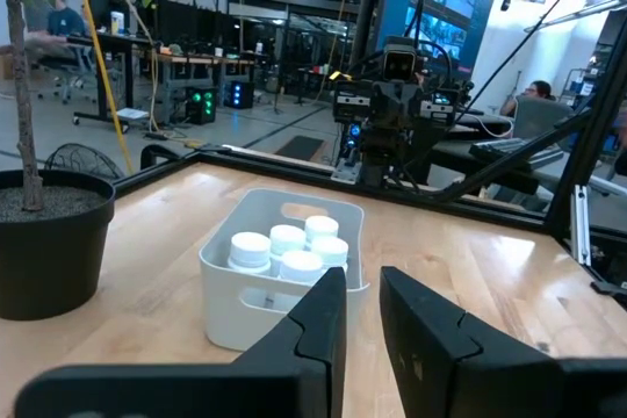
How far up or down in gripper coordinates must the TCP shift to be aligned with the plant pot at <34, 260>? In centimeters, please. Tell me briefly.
You'd move 7.7 cm down.
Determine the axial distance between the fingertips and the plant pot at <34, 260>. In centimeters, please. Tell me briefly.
That'd be 16.0 cm.
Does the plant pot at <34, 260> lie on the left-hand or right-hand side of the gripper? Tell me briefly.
left
